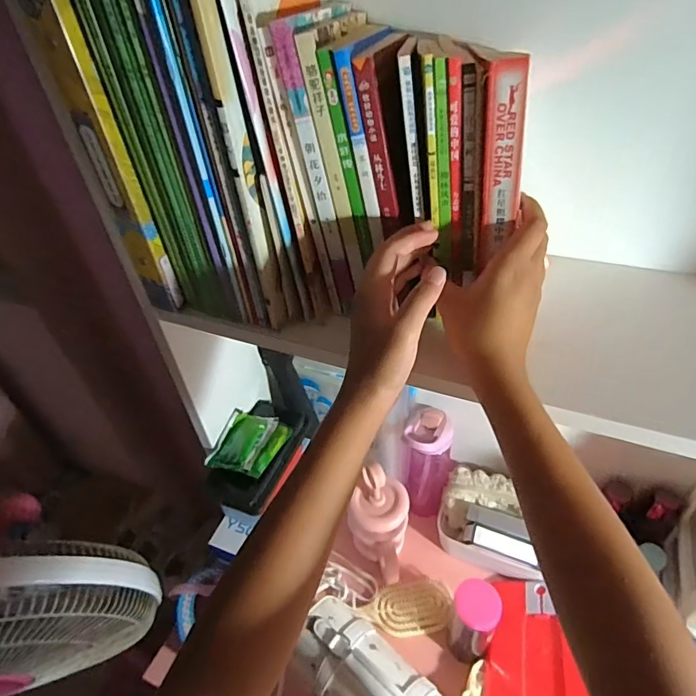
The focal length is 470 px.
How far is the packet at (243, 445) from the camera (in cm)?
63.6
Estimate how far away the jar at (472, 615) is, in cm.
60.6
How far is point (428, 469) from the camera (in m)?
0.708
